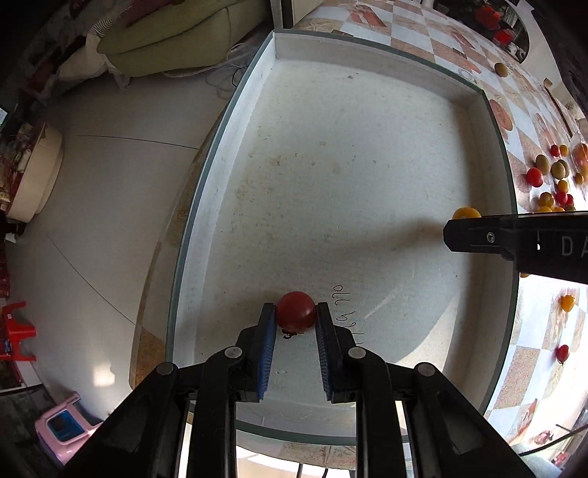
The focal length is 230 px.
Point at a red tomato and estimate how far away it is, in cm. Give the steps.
Location: (296, 311)
Edges: (289, 292), (301, 333)
Size in pixels = sqrt((301 - 289)^2 + (333 - 292)^2) = 43 px
True size: about 2.2 cm
Distance = focal length * true size / size in pixels = 230 * 2.2 / 43 = 11.8 cm
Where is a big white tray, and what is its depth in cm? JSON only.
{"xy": [349, 177], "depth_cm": 13.9}
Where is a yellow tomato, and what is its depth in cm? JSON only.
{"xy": [466, 212], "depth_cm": 11.1}
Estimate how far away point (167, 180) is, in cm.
78.2
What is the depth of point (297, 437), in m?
0.092
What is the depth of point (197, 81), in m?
0.858
